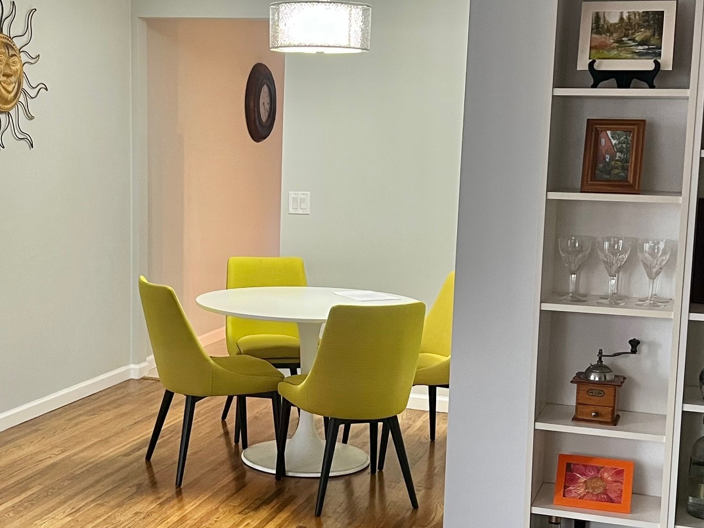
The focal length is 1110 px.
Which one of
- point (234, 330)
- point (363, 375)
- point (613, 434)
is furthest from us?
point (234, 330)

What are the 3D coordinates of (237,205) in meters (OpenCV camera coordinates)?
(-0.81, -0.42, 7.81)

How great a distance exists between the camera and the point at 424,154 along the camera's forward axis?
6.01 metres

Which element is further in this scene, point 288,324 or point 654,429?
point 288,324

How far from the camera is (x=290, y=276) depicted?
577 centimetres

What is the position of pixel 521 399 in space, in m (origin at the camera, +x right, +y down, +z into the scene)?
(0.52, 0.42, 3.41)

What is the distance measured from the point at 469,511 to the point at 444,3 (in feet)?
10.5

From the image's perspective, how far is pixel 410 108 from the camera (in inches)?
237

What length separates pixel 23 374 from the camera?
5488 millimetres

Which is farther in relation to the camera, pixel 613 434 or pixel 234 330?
pixel 234 330

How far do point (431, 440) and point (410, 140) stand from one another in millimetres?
1647

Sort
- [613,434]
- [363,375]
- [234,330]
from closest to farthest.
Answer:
[613,434], [363,375], [234,330]

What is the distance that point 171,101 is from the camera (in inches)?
265

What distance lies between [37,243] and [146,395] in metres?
1.14

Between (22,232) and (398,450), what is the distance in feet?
7.28

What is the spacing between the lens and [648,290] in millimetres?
3262

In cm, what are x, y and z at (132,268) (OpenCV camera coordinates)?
(-130, 2, 651)

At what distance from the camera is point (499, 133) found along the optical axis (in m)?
3.34

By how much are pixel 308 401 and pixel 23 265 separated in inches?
73.3

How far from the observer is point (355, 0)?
607 centimetres

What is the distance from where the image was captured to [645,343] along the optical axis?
3.30m

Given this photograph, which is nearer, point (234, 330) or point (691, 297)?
point (691, 297)

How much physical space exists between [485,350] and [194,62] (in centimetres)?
414
